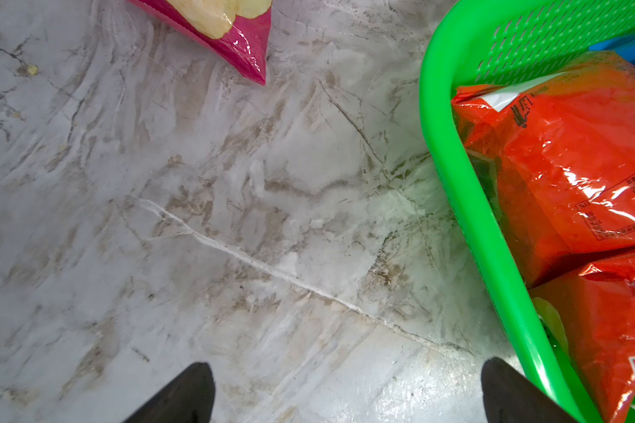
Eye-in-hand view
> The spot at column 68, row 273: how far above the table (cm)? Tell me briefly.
Its height is 0.0 centimeters.
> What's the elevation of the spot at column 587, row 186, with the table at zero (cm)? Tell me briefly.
Its height is 9.2 centimeters.
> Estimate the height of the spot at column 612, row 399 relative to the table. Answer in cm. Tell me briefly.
It's 8.3 centimeters up.
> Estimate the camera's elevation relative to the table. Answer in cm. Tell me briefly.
The camera is at 22.8 centimeters.
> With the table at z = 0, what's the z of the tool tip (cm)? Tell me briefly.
The tips are 12.7 centimeters up.
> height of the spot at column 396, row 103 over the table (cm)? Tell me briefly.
Its height is 0.0 centimeters.
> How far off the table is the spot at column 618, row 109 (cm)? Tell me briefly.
Its height is 9.4 centimeters.
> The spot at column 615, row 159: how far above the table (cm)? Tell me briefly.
Its height is 9.7 centimeters.
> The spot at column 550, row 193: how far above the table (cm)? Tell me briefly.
Its height is 8.4 centimeters.
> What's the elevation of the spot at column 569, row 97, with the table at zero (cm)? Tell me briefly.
Its height is 9.5 centimeters.
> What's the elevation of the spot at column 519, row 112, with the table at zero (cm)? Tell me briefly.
Its height is 9.3 centimeters.
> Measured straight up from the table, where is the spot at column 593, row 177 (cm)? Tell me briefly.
It's 9.4 centimeters up.
